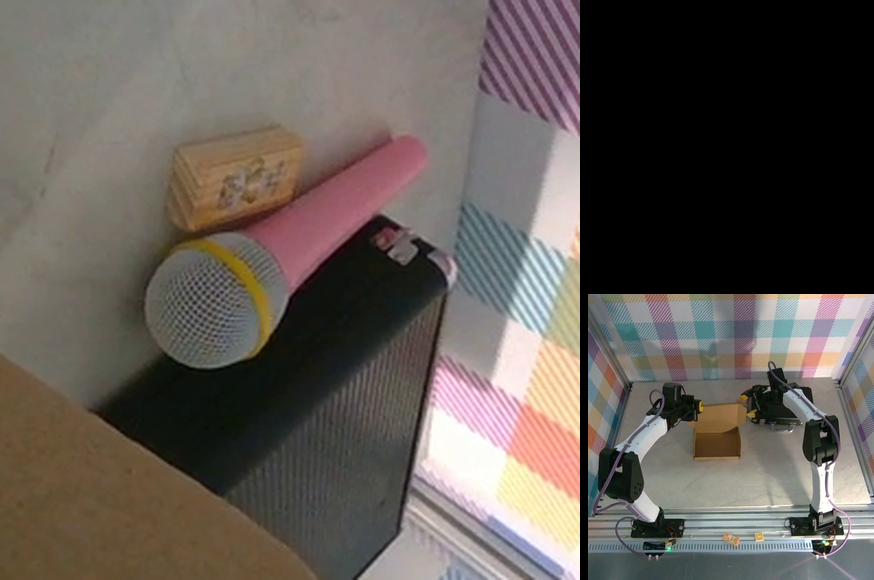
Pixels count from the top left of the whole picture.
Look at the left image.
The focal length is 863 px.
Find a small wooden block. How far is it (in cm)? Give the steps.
Pixel: (237, 176)
Opposite edges: (226, 138), (244, 219)
Span in pixels = sqrt((244 - 226)**2 + (219 - 138)**2) = 83 px
Physical span ~ 3.4 cm
Distance = focal length * physical span / span in pixels = 863 * 3.4 / 83 = 35.4 cm
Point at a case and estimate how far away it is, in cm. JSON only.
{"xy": [309, 427], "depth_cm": 38.0}
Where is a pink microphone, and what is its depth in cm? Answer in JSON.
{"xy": [270, 253], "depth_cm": 34.4}
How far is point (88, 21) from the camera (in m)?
0.254
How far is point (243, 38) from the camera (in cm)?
31.1
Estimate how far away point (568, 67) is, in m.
0.439
